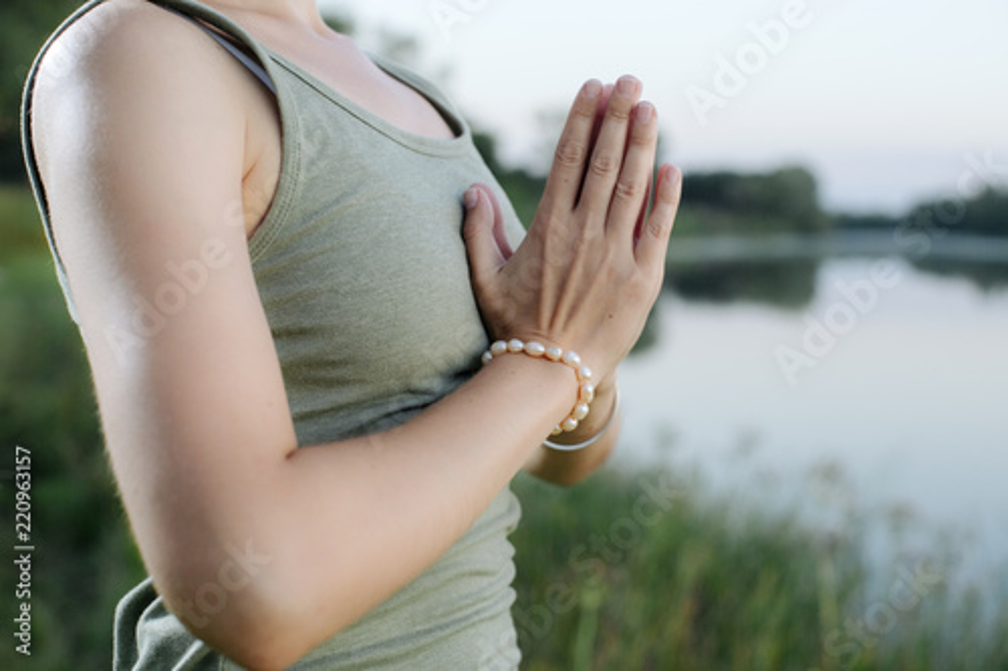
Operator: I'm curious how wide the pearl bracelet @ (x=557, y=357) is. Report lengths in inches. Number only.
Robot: 2.5
